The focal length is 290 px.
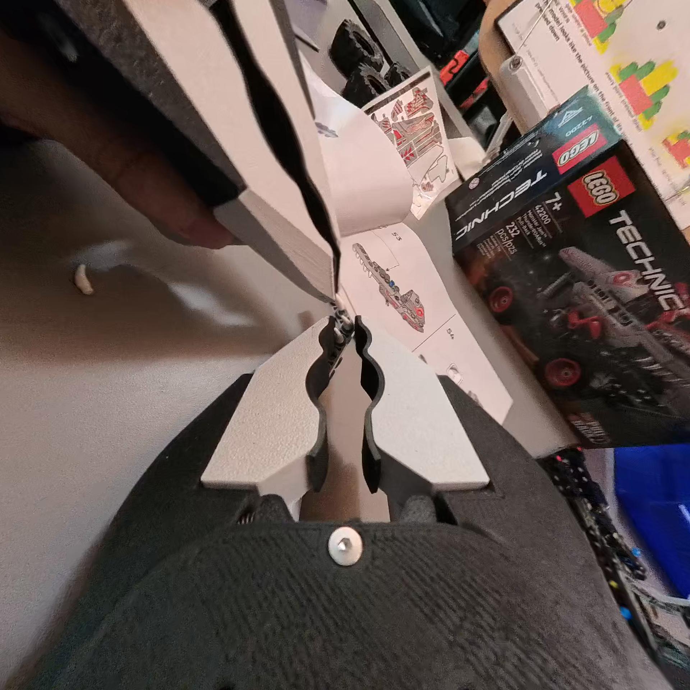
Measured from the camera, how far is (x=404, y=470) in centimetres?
6.7

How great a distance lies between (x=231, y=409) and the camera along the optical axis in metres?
0.081

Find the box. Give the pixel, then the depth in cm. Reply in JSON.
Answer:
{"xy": [582, 298], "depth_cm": 25.5}

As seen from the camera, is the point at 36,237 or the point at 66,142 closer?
the point at 66,142

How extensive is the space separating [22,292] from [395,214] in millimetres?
230

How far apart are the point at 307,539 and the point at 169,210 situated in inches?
3.66

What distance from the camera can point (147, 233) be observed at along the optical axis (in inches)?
5.28

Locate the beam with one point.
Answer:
(337,332)

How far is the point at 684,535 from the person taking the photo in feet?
0.933

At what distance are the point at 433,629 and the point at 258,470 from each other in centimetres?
4.2

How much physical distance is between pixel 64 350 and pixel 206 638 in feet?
0.360

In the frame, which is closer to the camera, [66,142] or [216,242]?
[66,142]

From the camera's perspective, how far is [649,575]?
0.306 metres

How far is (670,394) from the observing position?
251mm

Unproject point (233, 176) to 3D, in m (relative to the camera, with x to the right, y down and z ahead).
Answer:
(-0.028, -0.043, 0.073)

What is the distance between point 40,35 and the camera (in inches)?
1.96

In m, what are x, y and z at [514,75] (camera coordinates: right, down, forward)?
(0.172, -0.274, 0.294)

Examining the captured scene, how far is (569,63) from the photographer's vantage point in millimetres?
291
